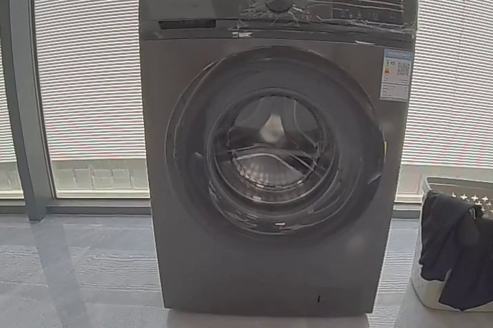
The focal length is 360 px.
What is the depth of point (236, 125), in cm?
79.9
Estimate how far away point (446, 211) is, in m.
0.861
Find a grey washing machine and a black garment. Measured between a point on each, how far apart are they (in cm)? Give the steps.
Grey washing machine: at (276, 90), depth ≈ 72.3 cm
Black garment: at (464, 247), depth ≈ 85.0 cm
Offset in the image plane ≈ 60.3 cm
Depth offset = 85.0 − 72.3 = 12.7 cm
Distance = √(offset in the image plane² + depth offset²) = √(60.3² + 12.7²) = 61.6 cm
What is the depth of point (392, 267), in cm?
125.6
